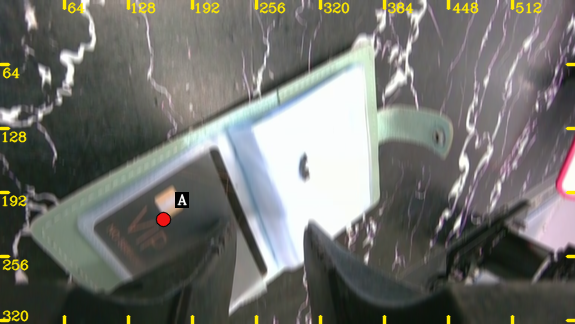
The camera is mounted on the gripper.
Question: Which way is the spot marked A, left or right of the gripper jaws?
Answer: left

